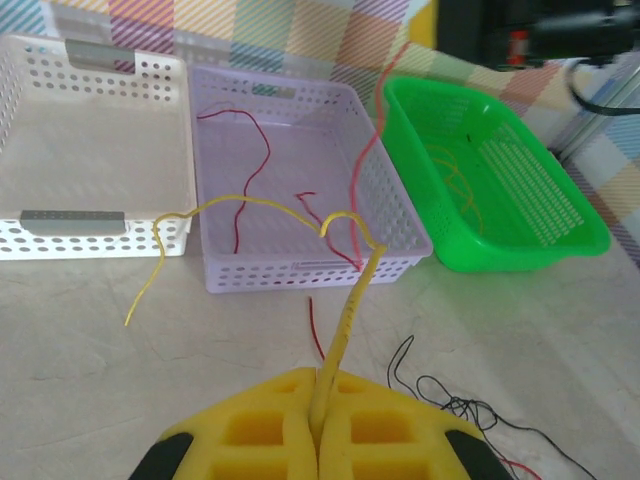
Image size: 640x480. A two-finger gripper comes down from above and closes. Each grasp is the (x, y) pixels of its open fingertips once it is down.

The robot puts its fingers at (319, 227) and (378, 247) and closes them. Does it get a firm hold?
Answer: No

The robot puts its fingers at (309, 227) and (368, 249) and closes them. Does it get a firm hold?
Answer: Yes

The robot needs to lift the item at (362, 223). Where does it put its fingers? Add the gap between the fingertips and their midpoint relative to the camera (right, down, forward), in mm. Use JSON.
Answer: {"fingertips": [[311, 224], [367, 250]], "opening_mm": 81, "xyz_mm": [33, -5, 515]}

